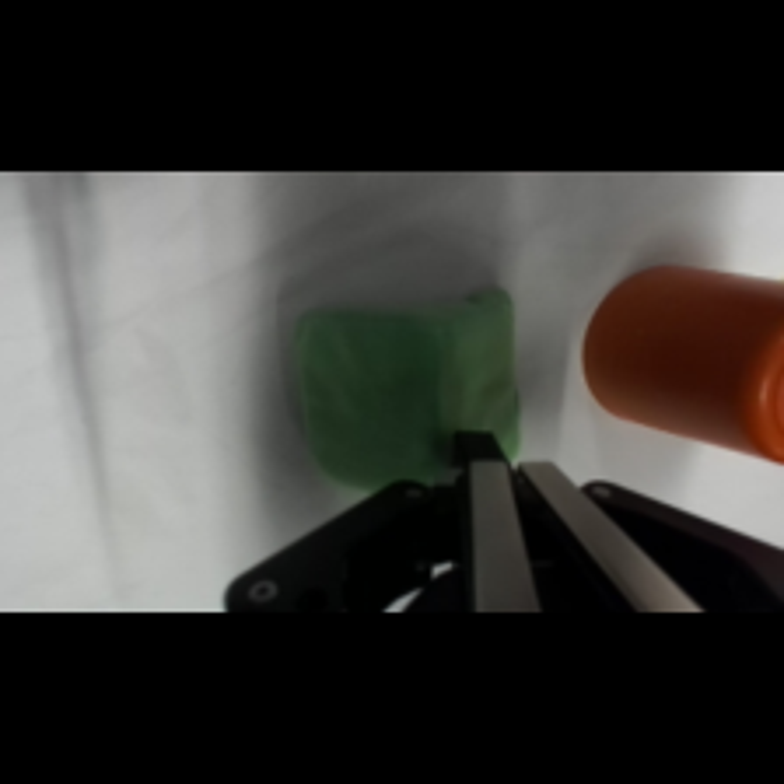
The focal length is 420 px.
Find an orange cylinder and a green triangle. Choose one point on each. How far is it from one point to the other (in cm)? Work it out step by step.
Orange cylinder: pixel (687, 365), depth ≈ 15.7 cm
Green triangle: pixel (407, 393), depth ≈ 15.9 cm
Offset in the image plane ≈ 10.4 cm
Depth offset = 15.9 - 15.7 = 0.2 cm
Distance = √(offset in the image plane² + depth offset²) = √(10.4² + 0.2²) = 10.4 cm
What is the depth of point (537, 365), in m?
0.209
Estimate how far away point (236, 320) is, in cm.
18.8
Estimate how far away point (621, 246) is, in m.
0.200
